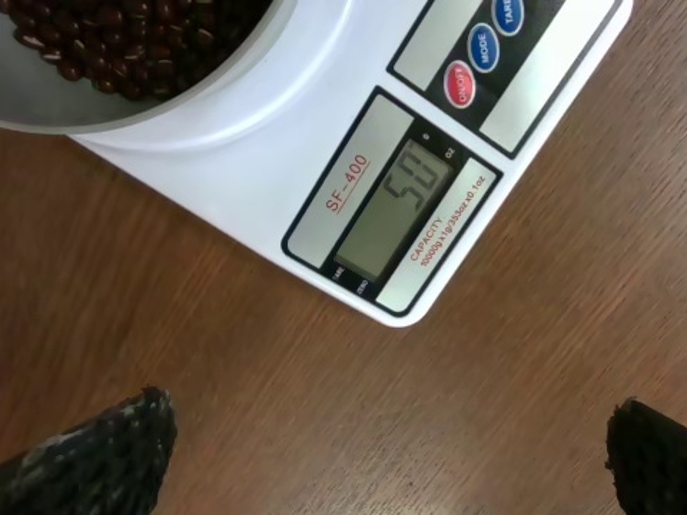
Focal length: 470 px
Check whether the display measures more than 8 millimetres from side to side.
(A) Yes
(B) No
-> A
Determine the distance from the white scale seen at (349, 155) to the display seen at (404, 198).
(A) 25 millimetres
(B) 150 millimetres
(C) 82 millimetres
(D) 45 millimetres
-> A
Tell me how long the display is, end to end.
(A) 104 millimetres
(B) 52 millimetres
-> B
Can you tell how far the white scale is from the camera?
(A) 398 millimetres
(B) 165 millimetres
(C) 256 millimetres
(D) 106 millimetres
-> B
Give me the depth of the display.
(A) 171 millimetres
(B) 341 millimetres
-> A
